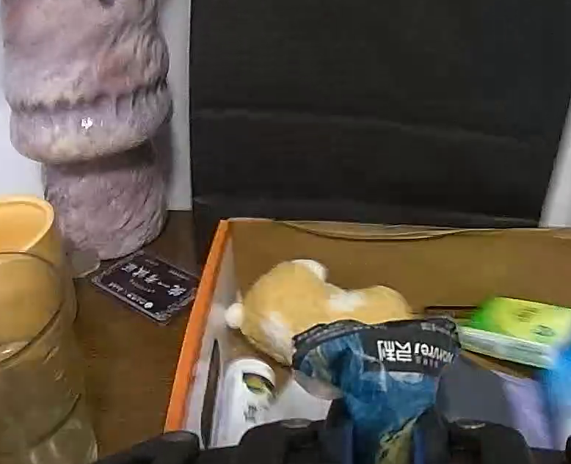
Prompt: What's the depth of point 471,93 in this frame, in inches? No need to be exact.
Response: Roughly 13 in.

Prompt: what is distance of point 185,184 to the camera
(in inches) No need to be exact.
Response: Roughly 19 in.

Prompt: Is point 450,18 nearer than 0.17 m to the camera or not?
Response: No.

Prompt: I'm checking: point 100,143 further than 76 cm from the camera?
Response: No.

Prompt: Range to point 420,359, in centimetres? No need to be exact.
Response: Roughly 13 cm.

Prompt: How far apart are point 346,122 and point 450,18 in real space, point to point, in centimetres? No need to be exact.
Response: Roughly 10 cm.

